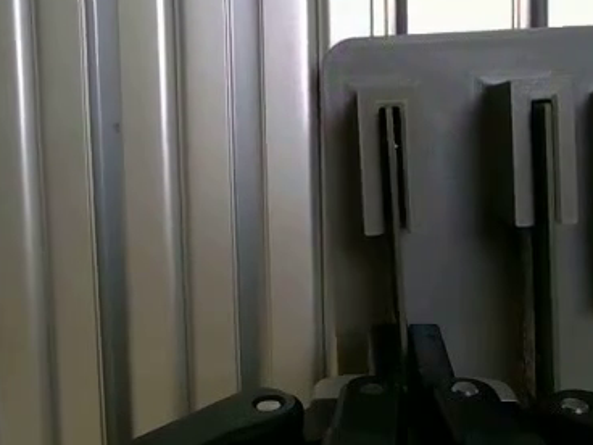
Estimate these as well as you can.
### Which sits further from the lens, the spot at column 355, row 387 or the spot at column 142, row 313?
The spot at column 142, row 313

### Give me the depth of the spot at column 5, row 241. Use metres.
0.188 metres

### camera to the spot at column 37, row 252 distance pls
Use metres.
0.189 metres

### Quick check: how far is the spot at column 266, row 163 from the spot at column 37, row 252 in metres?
0.070 metres

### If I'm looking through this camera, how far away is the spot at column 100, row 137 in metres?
0.185 metres

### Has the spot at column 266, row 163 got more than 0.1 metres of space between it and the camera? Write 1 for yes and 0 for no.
1

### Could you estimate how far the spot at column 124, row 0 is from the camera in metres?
0.177 metres

